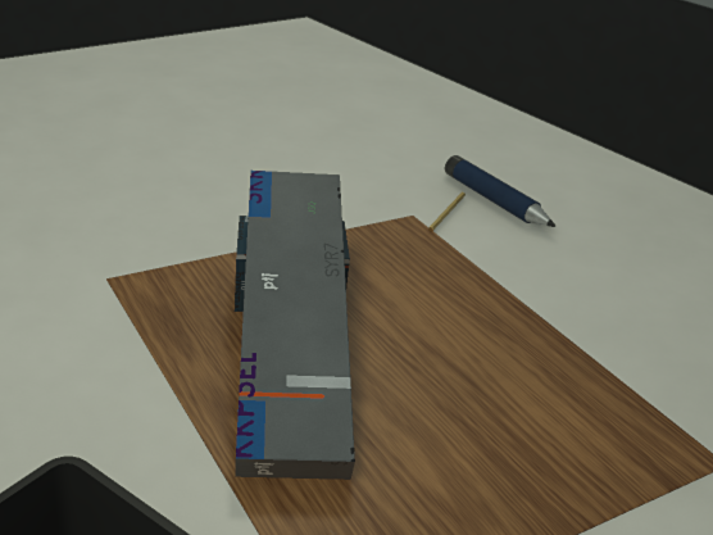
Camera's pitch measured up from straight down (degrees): 59 degrees
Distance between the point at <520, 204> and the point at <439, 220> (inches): 3 in
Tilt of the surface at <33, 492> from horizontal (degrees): 90 degrees
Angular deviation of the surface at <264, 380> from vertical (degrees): 73 degrees
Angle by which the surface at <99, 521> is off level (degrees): 90 degrees
